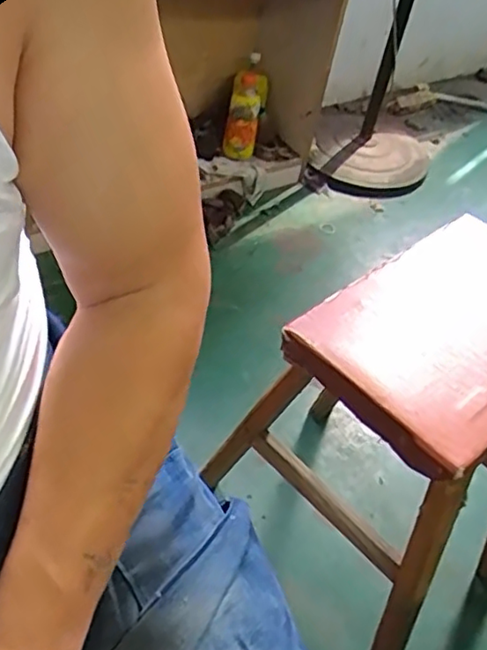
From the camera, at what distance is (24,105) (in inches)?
9.63

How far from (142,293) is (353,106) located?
2109 millimetres

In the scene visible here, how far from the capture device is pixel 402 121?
2243mm

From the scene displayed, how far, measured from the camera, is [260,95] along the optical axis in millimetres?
1733

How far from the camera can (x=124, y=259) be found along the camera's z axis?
337mm

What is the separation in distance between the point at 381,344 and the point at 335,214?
1.153 meters

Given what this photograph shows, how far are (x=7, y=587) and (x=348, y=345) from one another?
0.430 meters

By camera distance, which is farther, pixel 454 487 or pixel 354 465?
pixel 354 465

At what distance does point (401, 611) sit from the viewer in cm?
79.6

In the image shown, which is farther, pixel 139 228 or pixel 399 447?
pixel 399 447

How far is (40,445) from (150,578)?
0.122 meters

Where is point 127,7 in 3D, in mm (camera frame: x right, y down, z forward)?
(-48, -131, 253)

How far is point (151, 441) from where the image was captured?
0.361m

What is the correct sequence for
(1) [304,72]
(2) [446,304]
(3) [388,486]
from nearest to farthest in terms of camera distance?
(2) [446,304] → (3) [388,486] → (1) [304,72]

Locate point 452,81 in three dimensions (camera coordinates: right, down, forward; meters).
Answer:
(0.870, -1.022, 2.679)

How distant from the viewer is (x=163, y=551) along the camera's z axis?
16.49 inches

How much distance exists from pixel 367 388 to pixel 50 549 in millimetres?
377

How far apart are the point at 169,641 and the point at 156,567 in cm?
4.4

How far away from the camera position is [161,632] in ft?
1.298

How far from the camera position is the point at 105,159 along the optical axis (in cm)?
28.5

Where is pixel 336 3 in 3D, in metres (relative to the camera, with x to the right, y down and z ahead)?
(0.221, -0.767, 1.502)

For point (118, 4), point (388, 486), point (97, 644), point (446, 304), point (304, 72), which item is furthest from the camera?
point (304, 72)

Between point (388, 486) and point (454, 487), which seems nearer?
point (454, 487)
